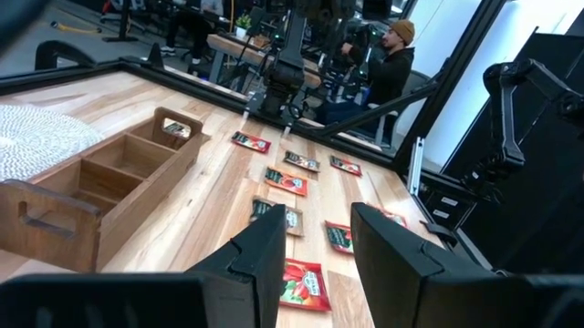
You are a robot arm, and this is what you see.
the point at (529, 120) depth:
2.223 meters
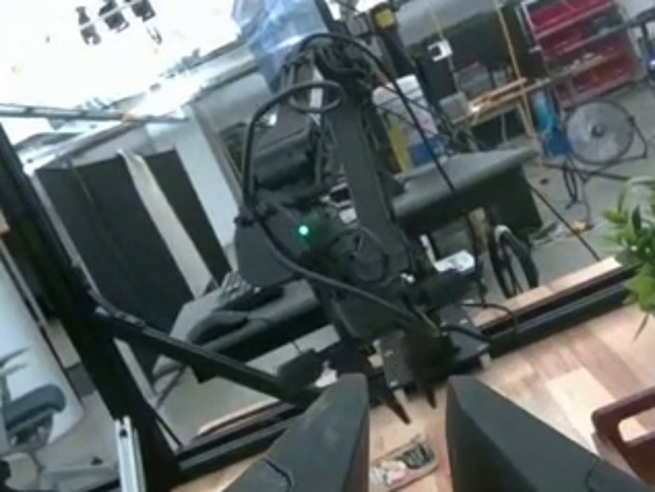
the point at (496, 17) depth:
4.386 meters
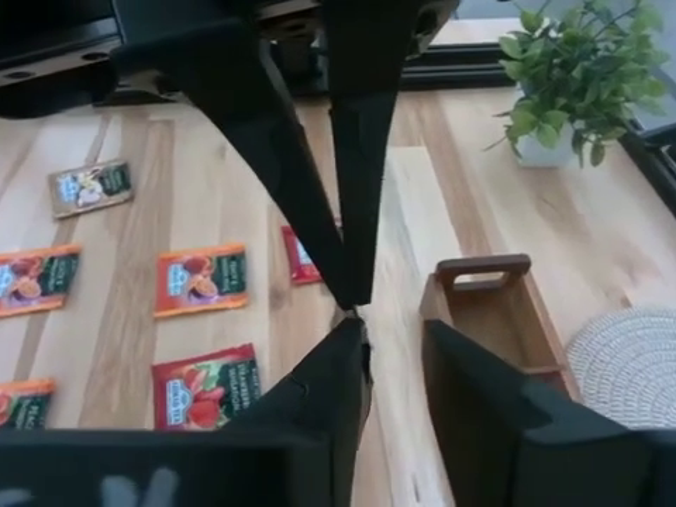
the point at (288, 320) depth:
0.374 meters
